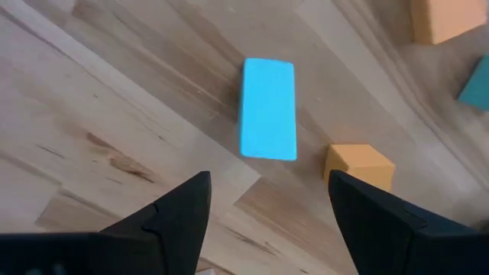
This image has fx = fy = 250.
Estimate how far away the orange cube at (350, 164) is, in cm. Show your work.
Real size ≈ 4.3 cm
Endpoints: (325, 162), (394, 169)
Size in the image = sqrt((394 - 325)^2 + (169 - 162)^2) = 69 px
Distance = focal length * real size / size in the image = 250 * 4.3 / 69 = 15.6 cm
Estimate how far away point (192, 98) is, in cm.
15.4
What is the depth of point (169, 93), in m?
0.152
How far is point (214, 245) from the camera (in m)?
0.202
